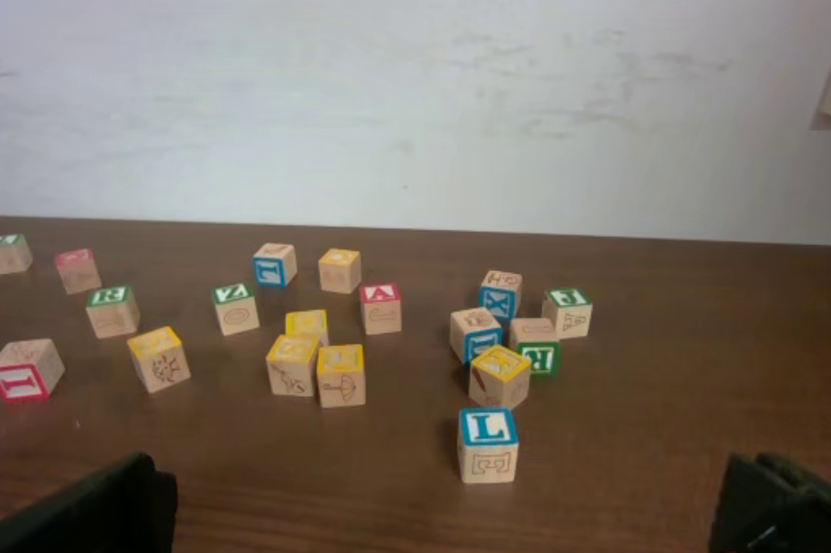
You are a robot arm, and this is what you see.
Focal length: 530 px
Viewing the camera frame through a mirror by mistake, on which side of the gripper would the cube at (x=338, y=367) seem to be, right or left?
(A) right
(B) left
A

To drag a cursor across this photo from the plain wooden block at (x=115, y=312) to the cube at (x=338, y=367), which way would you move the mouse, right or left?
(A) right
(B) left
A

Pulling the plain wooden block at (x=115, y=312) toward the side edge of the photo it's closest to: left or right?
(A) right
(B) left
B

